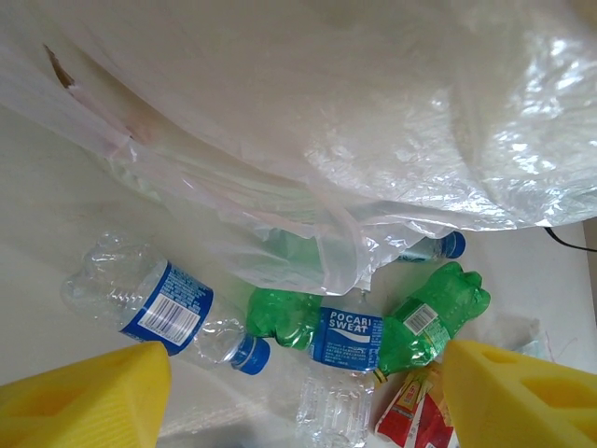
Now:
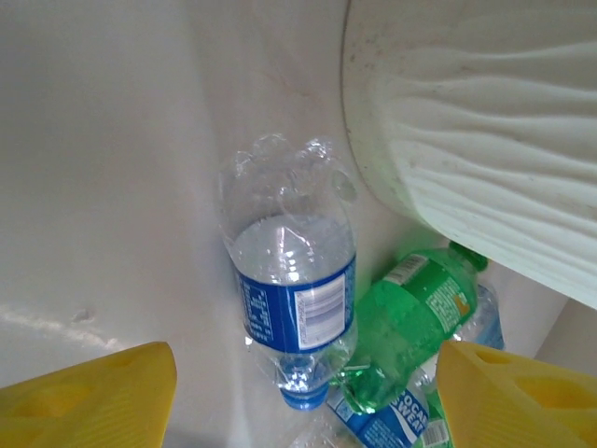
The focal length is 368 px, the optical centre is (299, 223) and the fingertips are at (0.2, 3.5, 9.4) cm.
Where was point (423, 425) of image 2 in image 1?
[369, 325]
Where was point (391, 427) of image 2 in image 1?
[340, 343]
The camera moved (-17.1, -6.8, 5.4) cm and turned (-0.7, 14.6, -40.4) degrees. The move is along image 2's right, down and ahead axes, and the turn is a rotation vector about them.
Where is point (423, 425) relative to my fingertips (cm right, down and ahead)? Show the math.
Same point in image 1: (369, 325)
Lens distortion: small
With the camera's turn undone = (369, 325) rotated by (0.7, -14.6, 40.4) degrees = (200, 311)
Shift in x = 200 − 423 = -223 px
Pixels from centre = 200 − 299 = -99 px
Depth = (focal length × move right − pixels from centre × move ahead) / shift = (368 × (-17.1) − (-99) × 5.4) / (-223) = (-6292.8 − (-534.6)) / (-223) = -5758.2 / (-223) = 25.8 cm
Right of the camera ≈ 8.9 cm
Down from the camera ≈ 14.3 cm
From the fingertips = (right, down, depth) − fingertips = (8.9, 14.3, 25.8) − (0.2, 3.5, 9.4) = (8.7, 10.8, 16.4) cm
Is that point where the fingertips would close? no
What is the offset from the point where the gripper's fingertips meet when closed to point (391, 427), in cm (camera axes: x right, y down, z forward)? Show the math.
Same point in image 1: (340, 343)
Lens distortion: small
With the camera's turn undone = (340, 343) rotated by (0.7, -14.6, 40.4) degrees = (164, 308)
Shift in x = 164 − 391 = -227 px
Pixels from centre = 164 − 299 = -135 px
Depth = (focal length × move right − pixels from centre × move ahead) / shift = (368 × (-17.1) − (-135) × 5.4) / (-227) = (-6292.8 − (-729)) / (-227) = -5563.8 / (-227) = 24.5 cm
Right of the camera ≈ 6.2 cm
Down from the camera ≈ 13.8 cm
From the fingertips = (right, down, depth) − fingertips = (6.2, 13.8, 24.5) − (0.2, 3.5, 9.4) = (6.0, 10.3, 15.1) cm
Is that point where the fingertips would close? no
